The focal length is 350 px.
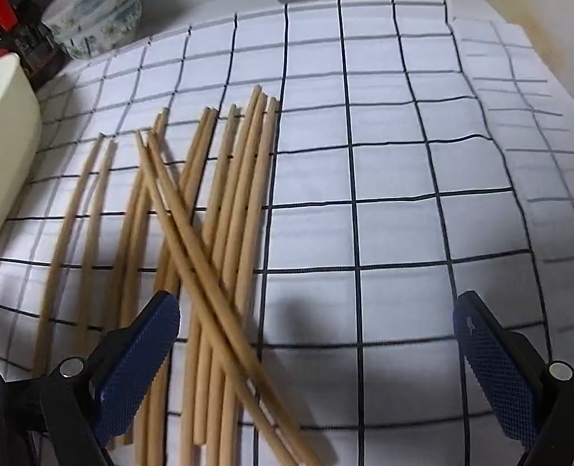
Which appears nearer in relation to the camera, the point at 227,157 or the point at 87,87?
the point at 227,157

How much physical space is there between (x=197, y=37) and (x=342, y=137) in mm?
183

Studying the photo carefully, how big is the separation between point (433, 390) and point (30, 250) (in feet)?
0.943

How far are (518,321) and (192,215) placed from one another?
19.0 cm

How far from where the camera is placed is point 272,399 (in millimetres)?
142

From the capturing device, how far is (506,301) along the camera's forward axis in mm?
145

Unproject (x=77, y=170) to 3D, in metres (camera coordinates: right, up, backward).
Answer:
(-0.177, 0.049, -0.250)

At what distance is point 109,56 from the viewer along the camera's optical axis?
308mm

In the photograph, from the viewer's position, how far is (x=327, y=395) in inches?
5.72

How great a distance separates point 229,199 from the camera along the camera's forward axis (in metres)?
0.201

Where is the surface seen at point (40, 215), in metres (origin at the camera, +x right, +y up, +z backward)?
(-0.206, 0.010, -0.235)

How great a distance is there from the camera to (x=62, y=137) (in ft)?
0.914

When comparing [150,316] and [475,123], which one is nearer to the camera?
[150,316]

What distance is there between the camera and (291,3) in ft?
0.859

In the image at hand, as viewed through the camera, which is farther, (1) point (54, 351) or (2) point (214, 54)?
(2) point (214, 54)

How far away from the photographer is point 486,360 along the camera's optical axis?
0.266ft

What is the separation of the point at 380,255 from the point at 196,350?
10.5 cm
